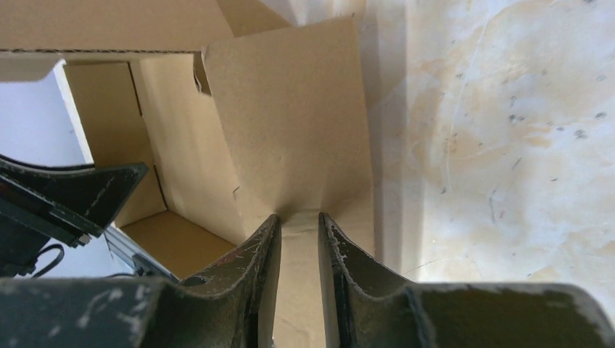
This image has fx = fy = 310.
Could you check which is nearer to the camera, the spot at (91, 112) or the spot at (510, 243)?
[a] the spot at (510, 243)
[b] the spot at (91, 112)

[a]

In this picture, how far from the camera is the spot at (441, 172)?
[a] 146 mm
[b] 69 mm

[a]

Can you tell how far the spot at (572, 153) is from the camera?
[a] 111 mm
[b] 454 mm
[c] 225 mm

[a]

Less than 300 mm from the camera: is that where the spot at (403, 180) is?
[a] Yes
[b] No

[a]

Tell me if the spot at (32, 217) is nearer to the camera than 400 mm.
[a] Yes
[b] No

[a]

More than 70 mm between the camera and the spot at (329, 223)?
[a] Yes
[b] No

[a]

